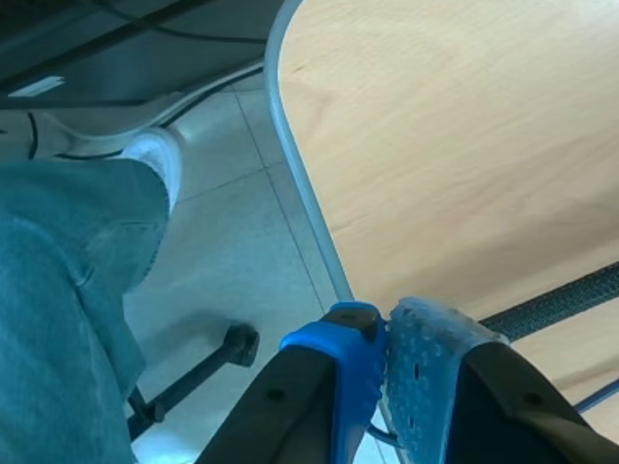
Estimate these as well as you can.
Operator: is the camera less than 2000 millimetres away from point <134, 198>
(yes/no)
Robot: yes
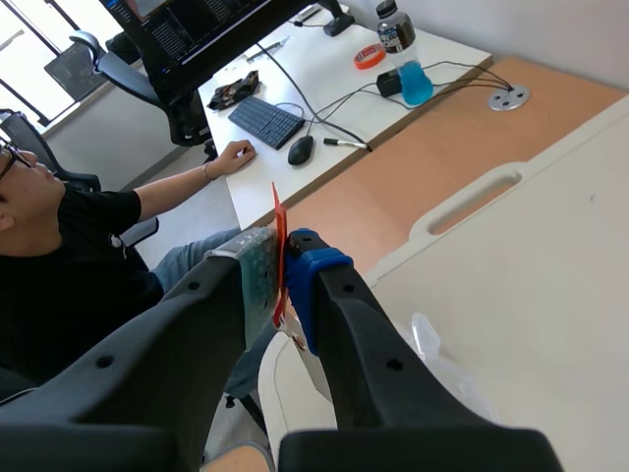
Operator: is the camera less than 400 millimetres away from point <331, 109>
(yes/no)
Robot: no
